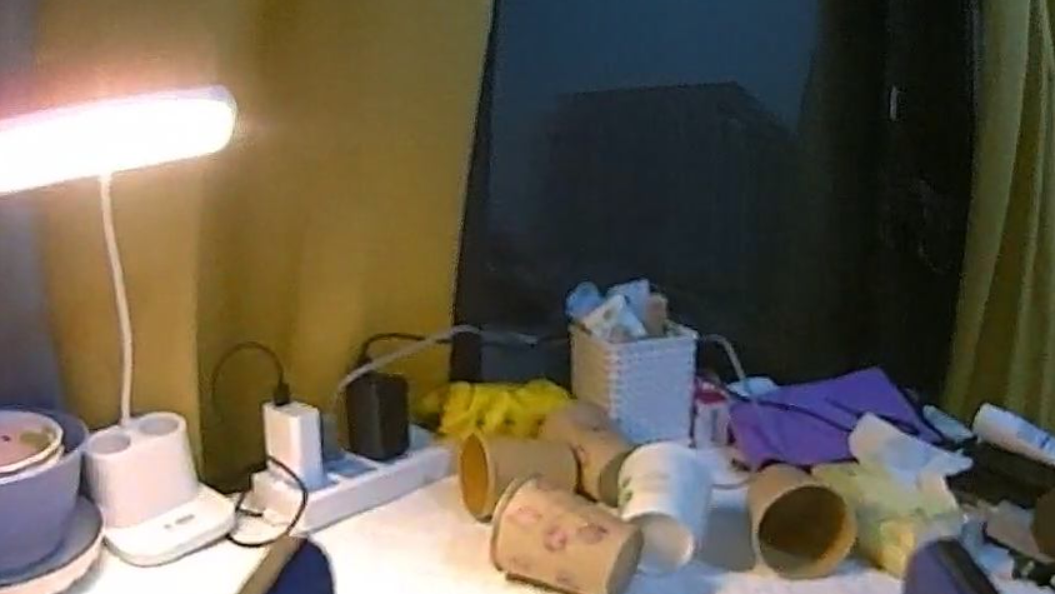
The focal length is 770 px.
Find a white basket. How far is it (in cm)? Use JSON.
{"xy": [641, 382], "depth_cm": 72.3}
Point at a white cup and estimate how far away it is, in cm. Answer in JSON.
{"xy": [663, 483], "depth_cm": 53.7}
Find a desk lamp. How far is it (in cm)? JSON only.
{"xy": [155, 505], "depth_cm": 49.2}
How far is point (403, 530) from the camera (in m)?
0.562
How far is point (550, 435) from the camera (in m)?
0.652
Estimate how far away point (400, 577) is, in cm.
49.4
